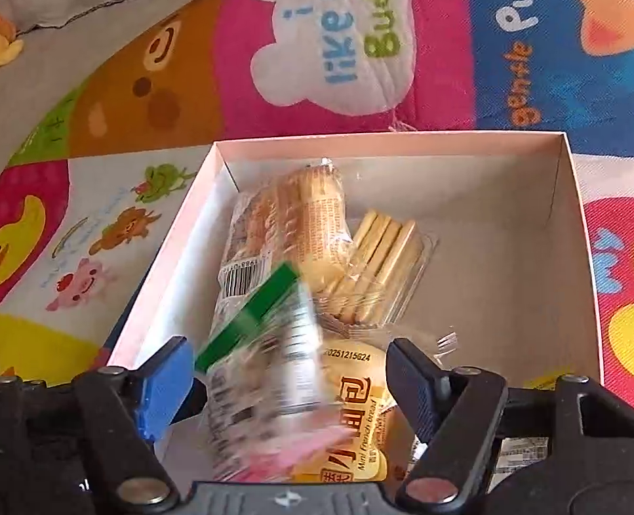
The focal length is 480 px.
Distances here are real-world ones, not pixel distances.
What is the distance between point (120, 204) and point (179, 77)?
0.127 m

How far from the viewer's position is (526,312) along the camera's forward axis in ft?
0.777

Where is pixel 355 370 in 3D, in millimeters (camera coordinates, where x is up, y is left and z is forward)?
(-45, -15, 190)

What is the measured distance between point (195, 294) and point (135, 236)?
130 mm

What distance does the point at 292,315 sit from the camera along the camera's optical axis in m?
0.198

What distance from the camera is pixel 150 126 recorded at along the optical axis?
1.317ft

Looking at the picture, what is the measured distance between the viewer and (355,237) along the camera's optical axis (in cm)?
26.7

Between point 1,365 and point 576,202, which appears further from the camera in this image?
point 1,365

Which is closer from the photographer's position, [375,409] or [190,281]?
[375,409]

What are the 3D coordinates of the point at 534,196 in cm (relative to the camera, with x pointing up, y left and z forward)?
(3.2, -11.9, 25.0)

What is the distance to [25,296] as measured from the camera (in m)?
0.371

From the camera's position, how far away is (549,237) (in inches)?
9.99

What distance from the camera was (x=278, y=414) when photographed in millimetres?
176

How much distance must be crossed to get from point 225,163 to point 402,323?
135 mm

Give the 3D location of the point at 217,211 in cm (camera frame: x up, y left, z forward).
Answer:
(2.6, 5.6, 27.3)

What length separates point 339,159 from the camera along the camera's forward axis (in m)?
0.266

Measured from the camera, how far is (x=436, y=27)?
28.2 cm

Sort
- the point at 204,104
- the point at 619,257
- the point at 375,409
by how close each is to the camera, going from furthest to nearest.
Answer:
the point at 204,104, the point at 619,257, the point at 375,409

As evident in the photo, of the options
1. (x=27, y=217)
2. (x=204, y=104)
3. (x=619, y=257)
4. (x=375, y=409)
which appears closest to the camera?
(x=375, y=409)

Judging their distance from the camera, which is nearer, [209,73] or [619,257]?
[619,257]

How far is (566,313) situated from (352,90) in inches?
8.13

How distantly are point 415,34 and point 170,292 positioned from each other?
0.217 metres

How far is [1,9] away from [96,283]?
134.6 centimetres
